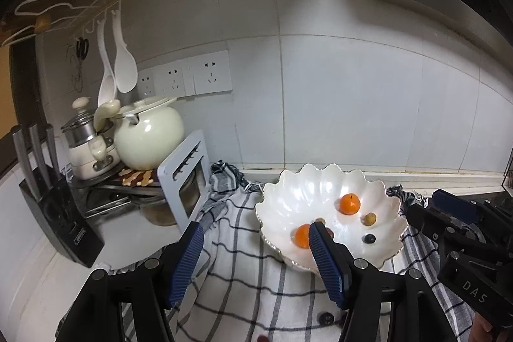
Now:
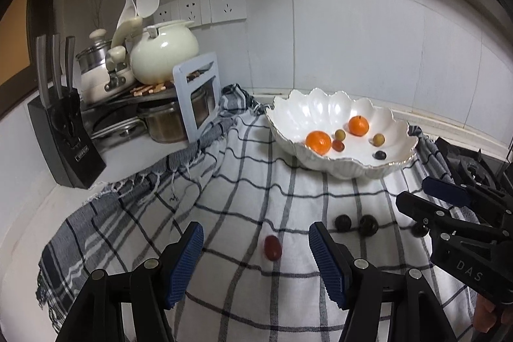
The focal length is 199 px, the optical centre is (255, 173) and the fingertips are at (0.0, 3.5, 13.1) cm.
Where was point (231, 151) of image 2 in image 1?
[223, 246]
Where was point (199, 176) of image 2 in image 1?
[195, 276]
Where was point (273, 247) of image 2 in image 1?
out of view
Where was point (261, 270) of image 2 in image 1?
out of view
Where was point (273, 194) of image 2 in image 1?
[263, 297]
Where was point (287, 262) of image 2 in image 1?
out of view
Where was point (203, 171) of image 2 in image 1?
[198, 271]
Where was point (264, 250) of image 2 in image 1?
out of view
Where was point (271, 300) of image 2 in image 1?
out of view
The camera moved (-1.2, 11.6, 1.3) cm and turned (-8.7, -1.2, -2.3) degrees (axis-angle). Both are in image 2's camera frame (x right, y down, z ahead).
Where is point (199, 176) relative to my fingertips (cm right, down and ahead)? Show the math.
In image 1: (195, 276)
Lens distortion: too large to triangulate
Estimated depth ~ 30.8 cm
Right of the camera ~ -8.9 cm
Down from the camera ~ 0.5 cm
Offset = (right, down, depth) - fingertips = (-8.9, 0.5, 30.8) - (0.0, 3.5, 13.1) = (-8.9, -3.0, 17.7) cm
Would the fingertips close on that exact spot? no
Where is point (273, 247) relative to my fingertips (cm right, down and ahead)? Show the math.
In image 1: out of view, so can't triangulate
Estimated depth ~ 20.7 cm
Right of the camera ~ 1.9 cm
Down from the camera ~ 8.1 cm
Offset = (right, down, depth) - fingertips = (1.9, 8.1, 20.7) - (0.0, 3.5, 13.1) = (1.9, 4.6, 7.6) cm
Would the fingertips close on that exact spot? no
